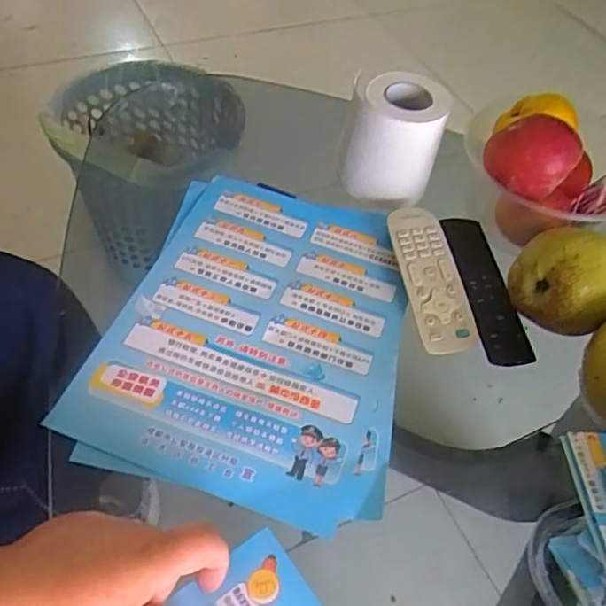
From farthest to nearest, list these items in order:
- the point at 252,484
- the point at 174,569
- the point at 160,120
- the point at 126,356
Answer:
the point at 160,120
the point at 126,356
the point at 252,484
the point at 174,569

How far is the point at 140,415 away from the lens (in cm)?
41.8

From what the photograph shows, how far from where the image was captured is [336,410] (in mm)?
432

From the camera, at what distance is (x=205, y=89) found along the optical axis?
0.92m

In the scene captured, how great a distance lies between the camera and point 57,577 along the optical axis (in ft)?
0.93

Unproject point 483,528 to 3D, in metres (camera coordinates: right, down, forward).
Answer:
(0.265, 0.331, 0.873)

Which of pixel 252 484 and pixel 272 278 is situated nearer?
pixel 252 484

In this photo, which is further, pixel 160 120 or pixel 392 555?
pixel 160 120

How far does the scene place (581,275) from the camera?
44.2 centimetres

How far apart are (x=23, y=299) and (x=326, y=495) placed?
0.807ft

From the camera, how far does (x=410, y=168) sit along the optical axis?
0.54 metres

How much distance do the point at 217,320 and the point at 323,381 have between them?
3.93 inches

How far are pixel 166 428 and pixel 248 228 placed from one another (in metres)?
0.20

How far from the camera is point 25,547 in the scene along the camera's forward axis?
29.8 cm

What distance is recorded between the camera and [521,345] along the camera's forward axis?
0.47 meters

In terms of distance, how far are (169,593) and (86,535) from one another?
6.8 centimetres

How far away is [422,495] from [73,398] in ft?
1.81

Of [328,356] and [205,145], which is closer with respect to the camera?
[328,356]

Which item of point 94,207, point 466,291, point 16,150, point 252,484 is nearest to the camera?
point 252,484

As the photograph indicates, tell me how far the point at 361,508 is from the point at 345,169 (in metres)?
0.32

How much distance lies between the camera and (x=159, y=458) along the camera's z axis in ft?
1.31

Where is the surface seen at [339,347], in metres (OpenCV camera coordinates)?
(0.029, 0.035, 0.471)

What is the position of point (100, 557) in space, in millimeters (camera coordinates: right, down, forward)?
(-102, 128, 298)
